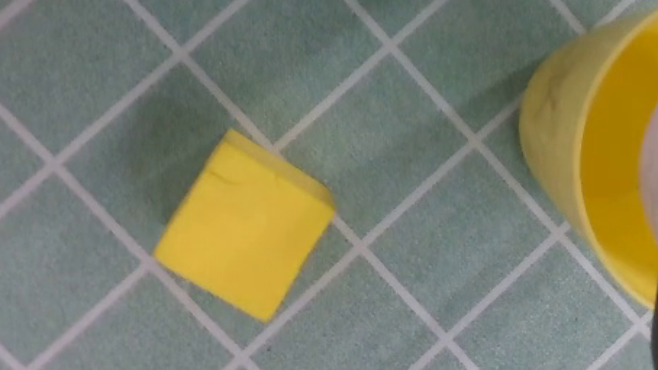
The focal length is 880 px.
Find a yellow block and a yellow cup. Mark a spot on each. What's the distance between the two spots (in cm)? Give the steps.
Yellow block: pixel (241, 237), depth ≈ 23.2 cm
Yellow cup: pixel (594, 92), depth ≈ 19.7 cm
Offset across the image ≈ 9.4 cm
Depth offset = 23.2 - 19.7 = 3.5 cm
Distance = √(offset across the image² + depth offset²) = √(9.4² + 3.5²) = 10.0 cm
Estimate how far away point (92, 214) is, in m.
0.263
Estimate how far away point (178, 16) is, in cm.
26.7
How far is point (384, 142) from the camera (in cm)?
27.7
